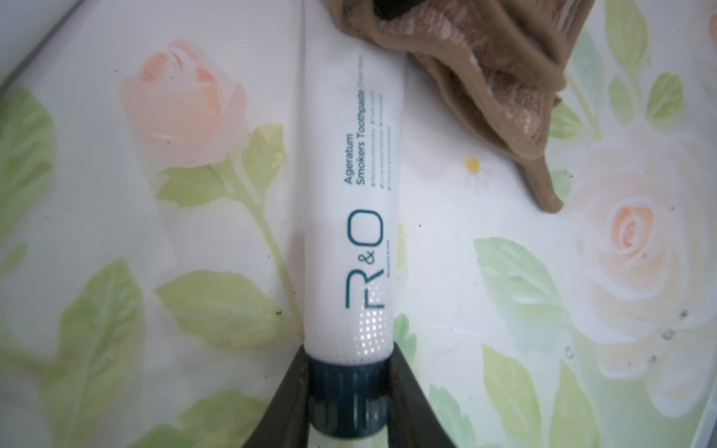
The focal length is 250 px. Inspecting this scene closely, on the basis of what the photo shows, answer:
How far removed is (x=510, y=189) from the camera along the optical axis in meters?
0.120

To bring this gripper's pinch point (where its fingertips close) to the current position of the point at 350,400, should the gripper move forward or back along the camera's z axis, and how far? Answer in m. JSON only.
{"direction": "back", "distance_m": 0.020}

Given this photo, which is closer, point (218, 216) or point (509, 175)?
point (218, 216)

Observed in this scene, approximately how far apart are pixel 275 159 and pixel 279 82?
0.031 m

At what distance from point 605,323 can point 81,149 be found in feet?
0.770

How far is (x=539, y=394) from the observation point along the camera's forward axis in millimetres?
112

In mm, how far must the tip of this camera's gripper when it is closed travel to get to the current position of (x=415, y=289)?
36

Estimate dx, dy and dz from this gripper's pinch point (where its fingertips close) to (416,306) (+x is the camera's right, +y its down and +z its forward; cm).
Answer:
(2.7, -1.6, 1.1)

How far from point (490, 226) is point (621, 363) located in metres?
0.091

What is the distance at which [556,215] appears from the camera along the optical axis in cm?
12.3

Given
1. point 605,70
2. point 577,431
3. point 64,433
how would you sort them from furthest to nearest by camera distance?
point 605,70
point 577,431
point 64,433

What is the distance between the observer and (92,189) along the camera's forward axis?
90 mm

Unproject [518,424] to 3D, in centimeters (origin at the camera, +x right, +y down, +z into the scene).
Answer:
(7.2, 8.4, 10.9)

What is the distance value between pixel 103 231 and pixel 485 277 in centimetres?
15.2

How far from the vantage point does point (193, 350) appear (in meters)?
0.091

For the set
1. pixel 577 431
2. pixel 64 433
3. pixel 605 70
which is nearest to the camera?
pixel 64 433

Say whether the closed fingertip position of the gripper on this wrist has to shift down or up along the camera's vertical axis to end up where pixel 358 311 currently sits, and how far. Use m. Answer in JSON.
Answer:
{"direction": "up", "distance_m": 0.022}

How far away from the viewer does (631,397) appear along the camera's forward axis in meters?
0.120

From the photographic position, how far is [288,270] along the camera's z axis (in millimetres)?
99

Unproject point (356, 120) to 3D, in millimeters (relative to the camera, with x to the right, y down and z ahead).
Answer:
(1, -35, 96)

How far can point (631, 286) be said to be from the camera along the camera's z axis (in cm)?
12.6

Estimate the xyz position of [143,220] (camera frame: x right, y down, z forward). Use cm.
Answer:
(-7.7, 0.1, 9.2)

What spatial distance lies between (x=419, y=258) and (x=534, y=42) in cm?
9.1

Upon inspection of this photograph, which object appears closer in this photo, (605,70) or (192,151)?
(192,151)

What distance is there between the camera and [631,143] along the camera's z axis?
0.444ft

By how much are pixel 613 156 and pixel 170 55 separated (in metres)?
0.215
